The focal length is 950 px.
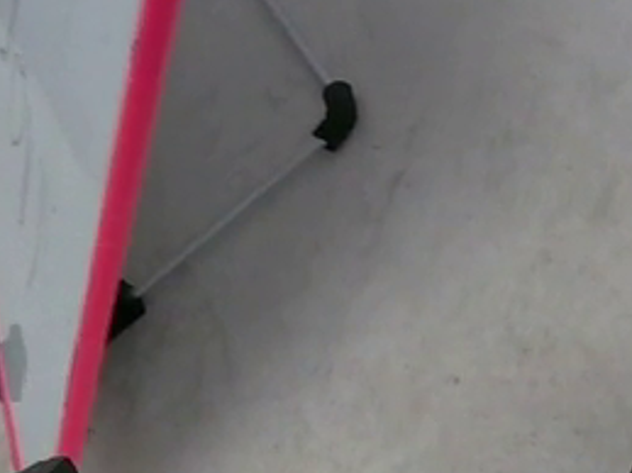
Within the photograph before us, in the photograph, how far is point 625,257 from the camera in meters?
0.264

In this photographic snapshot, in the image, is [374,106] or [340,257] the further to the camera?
[374,106]

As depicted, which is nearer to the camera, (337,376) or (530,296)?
(530,296)

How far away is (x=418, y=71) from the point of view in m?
0.342

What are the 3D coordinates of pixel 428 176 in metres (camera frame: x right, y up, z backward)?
(0.037, 0.019, -0.317)

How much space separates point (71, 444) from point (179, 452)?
0.241ft

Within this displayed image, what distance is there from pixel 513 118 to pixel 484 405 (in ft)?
0.318

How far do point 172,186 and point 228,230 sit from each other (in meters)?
0.042

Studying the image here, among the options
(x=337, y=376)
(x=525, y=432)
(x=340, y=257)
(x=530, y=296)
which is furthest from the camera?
(x=340, y=257)

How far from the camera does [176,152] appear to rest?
39.4 centimetres

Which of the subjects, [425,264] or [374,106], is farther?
[374,106]

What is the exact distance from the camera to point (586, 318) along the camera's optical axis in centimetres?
26.1

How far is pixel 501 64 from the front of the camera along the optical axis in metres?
0.322

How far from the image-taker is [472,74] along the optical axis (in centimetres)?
32.7

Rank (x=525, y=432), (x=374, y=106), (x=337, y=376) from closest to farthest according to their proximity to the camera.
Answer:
(x=525, y=432) < (x=337, y=376) < (x=374, y=106)

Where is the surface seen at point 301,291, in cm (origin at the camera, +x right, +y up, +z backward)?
(-0.5, -1.9, -32.4)

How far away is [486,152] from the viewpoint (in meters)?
0.308

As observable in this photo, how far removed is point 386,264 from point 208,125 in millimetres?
117

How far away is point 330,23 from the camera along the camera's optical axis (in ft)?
1.249

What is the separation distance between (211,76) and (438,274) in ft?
0.511

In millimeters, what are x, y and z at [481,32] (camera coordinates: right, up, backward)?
(57, 68, -335)

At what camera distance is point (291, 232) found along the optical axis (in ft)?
1.109

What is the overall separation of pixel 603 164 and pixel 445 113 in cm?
6.3
